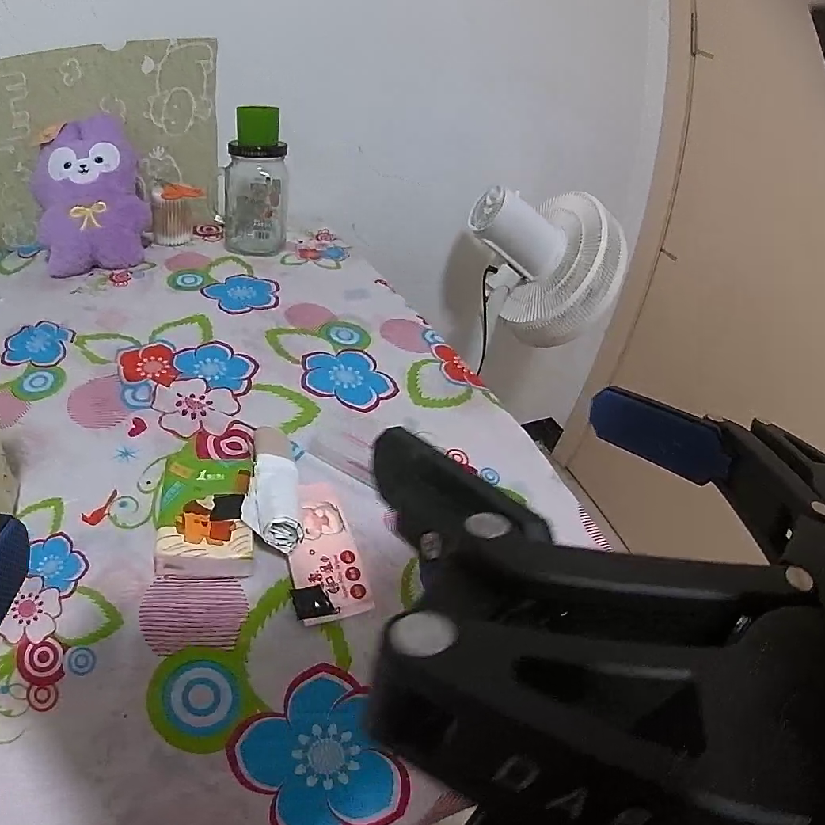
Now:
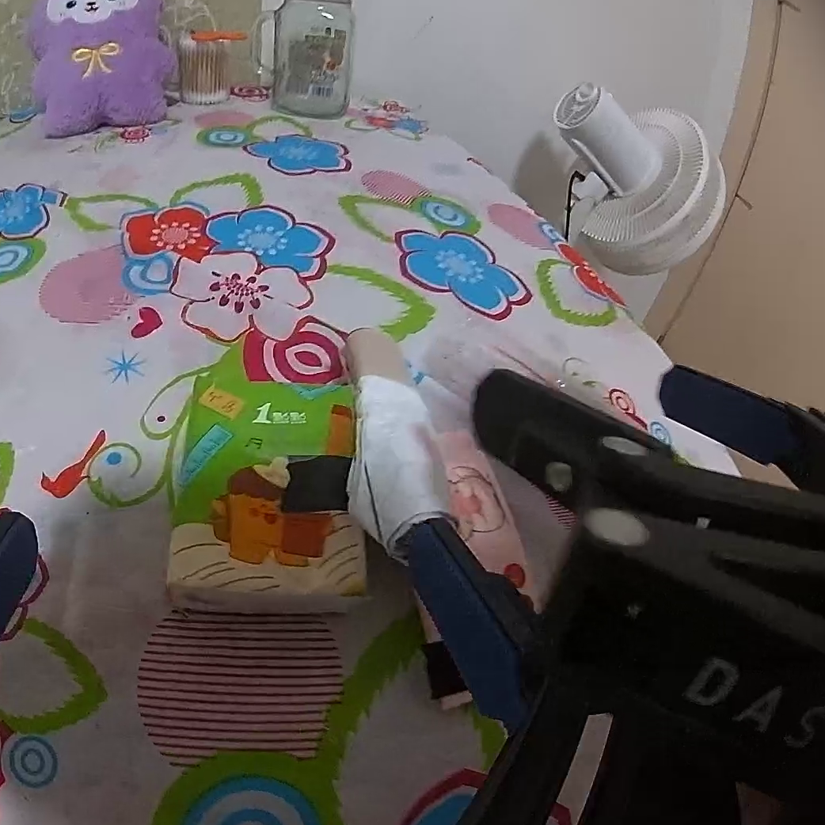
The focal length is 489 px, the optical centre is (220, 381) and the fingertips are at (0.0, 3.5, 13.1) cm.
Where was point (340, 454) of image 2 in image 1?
[240, 493]
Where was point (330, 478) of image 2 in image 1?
[234, 504]
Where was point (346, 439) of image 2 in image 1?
[244, 486]
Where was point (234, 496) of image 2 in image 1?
[186, 514]
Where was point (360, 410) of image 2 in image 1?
[254, 472]
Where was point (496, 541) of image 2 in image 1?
[336, 539]
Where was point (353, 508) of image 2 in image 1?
[245, 518]
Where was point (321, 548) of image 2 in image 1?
[229, 536]
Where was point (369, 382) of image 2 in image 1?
[262, 457]
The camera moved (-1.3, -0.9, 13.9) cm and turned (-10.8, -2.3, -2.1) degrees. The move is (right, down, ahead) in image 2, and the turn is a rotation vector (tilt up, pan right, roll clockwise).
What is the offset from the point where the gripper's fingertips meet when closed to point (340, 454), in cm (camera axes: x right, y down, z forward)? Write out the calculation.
Match in image 1: (240, 493)
Lens distortion: small
With the camera's turn undone = (240, 493) rotated by (10.8, 2.3, 2.1) degrees = (257, 400)
Shift in x = 257 - 340 = -83 px
Pixels from centre = 257 - 220 = 37 px
Depth = (focal length × move right - pixels from centre × move ahead) / shift = (489 × (-1.3) - 37 × 13.9) / (-83) = (-635.7 - 514.3) / (-83) = -1150 / (-83) = 13.9 cm
Right of the camera = (x - centre x) × depth / focal length = (340 - 220) × 13.9 / 489 = 3.4 cm
Down from the camera = (y - centre y) × depth / focal length = (454 - 381) × 13.9 / 489 = 2.1 cm
From the fingertips = (right, down, depth) - fingertips = (3.4, 2.1, 13.9) - (0.0, 3.5, 13.1) = (3.4, -1.4, 0.8) cm
Between the fingers? maybe
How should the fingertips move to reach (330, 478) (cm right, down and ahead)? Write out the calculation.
Match in image 1: (234, 504)
Lens distortion: small
With the camera's turn undone = (234, 504) rotated by (10.8, 2.3, 2.1) degrees = (250, 410)
Shift in x = 250 - 330 = -80 px
Pixels from centre = 250 - 220 = 30 px
Depth = (focal length × move right - pixels from centre × move ahead) / shift = (489 × (-1.3) - 30 × 13.9) / (-80) = (-635.7 - 417) / (-80) = -1052.7 / (-80) = 13.2 cm
Right of the camera = (x - centre x) × depth / focal length = (330 - 220) × 13.2 / 489 = 3.0 cm
Down from the camera = (y - centre y) × depth / focal length = (478 - 381) × 13.2 / 489 = 2.6 cm
From the fingertips = (right, down, depth) - fingertips = (3.0, 2.6, 13.2) - (0.0, 3.5, 13.1) = (3.0, -0.9, 0.1) cm
Between the fingers? maybe
